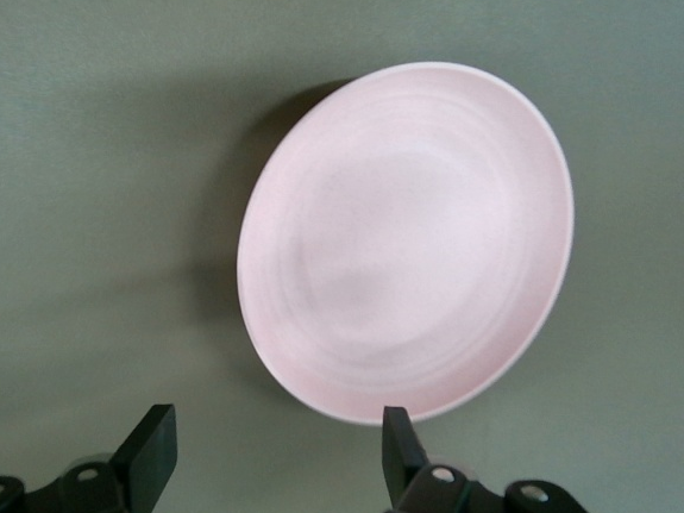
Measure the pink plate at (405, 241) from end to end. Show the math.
Physical size ~ 20.1 cm
Edge pixels: (320, 412), (489, 75)
Apparent size = sqrt((489 - 320)**2 + (412 - 75)**2) = 377 px
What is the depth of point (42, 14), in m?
0.194
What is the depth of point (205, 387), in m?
0.272
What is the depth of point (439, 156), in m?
0.263
